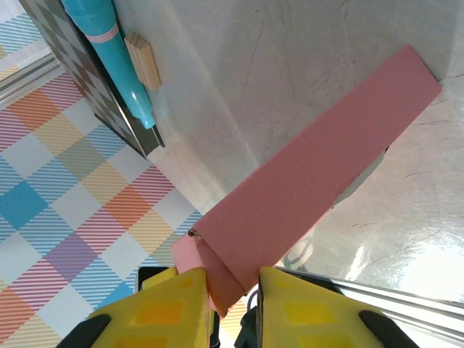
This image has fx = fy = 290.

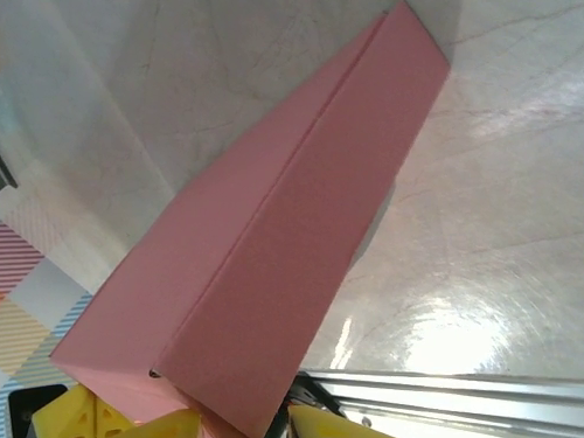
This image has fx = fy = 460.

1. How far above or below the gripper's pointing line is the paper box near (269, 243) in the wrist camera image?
up: 2.9 centimetres
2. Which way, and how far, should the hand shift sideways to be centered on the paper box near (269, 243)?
right: 0.5 centimetres
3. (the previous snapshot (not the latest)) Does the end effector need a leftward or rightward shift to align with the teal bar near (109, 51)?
left
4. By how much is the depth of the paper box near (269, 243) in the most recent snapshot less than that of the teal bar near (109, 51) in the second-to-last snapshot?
21.5 centimetres
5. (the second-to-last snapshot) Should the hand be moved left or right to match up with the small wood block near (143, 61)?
left
